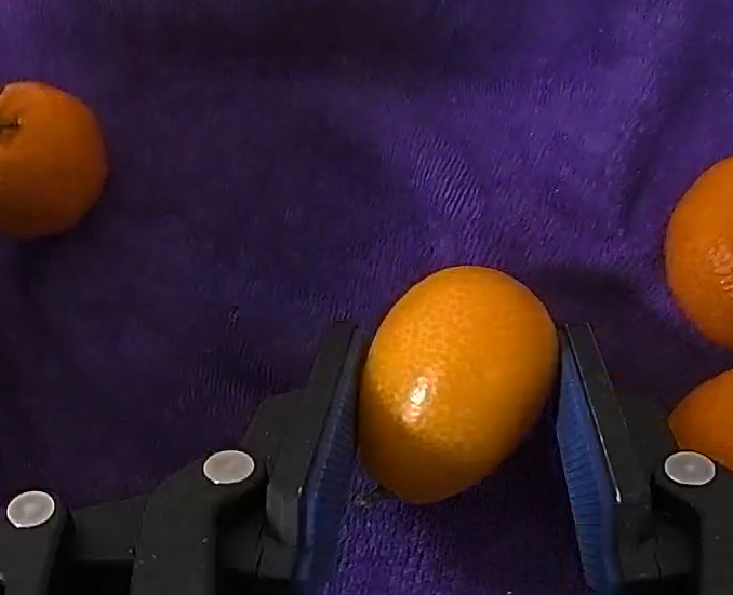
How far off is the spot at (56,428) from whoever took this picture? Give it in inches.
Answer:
6.0 inches
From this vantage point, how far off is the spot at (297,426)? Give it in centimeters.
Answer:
9.3 centimeters
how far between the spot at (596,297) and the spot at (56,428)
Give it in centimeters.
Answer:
13.1 centimeters
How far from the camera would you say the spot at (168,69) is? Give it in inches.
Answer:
7.3 inches
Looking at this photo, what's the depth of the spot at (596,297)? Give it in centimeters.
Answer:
13.7 centimeters
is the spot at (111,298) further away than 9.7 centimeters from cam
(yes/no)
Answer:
yes
